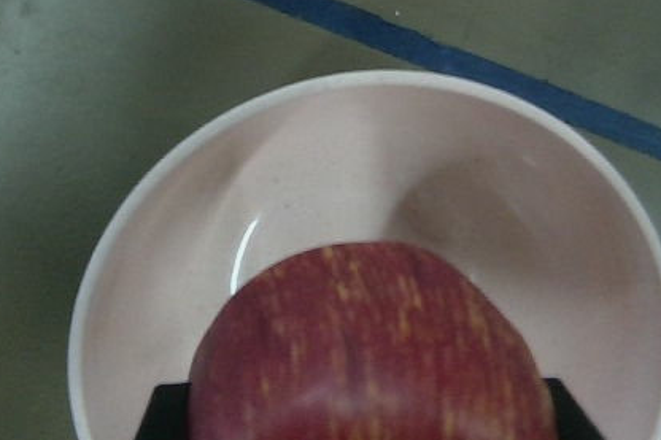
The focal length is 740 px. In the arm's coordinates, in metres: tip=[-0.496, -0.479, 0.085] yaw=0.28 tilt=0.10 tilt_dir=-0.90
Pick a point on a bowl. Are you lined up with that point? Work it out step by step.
Bowl: at (444, 162)
Going straight down, the gripper lands at: (325, 269)
Error right in the picture ≈ 0.037 m
Error up in the picture ≈ 0.038 m
Picture right, in the arm's axes = (cos(yaw), sin(yaw)) = (cos(0.28), sin(0.28)) = (0.961, 0.276)
Picture up, in the arm's axes = (-sin(yaw), cos(yaw)) = (-0.276, 0.961)
Move = error right · picture right + error up · picture up = 0.037 · (0.961, 0.276) + 0.038 · (-0.276, 0.961) = (0.025, 0.047) m
Target = tip + move = (-0.496, -0.479) + (0.025, 0.047) = (-0.471, -0.432) m
Distance to move = √(0.025² + 0.047²) = 0.053 m
Lined up (within 0.02 m)? 0.053 ≥ 0.02, so no
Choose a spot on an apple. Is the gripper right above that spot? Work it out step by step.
Apple: at (366, 396)
Going straight down, the gripper lands at: (325, 269)
Error right in the picture ≈ -0.002 m
Error up in the picture ≈ 0.022 m (measured parallel to the ground, though from here the point appears below the landing spot)
Picture right, in the arm's axes = (cos(yaw), sin(yaw)) = (cos(0.28), sin(0.28)) = (0.961, 0.276)
Picture up, in the arm's axes = (-sin(yaw), cos(yaw)) = (-0.276, 0.961)
Move = error right · picture right + error up · picture up = -0.002 · (0.961, 0.276) + 0.022 · (-0.276, 0.961) = (-0.008, 0.021) m
Target = tip + move = (-0.496, -0.479) + (-0.008, 0.021) = (-0.504, -0.458) m
Distance to move = √((-0.008)² + 0.021²) = 0.022 m
Lined up (within 0.02 m)? 0.022 ≥ 0.02, so no
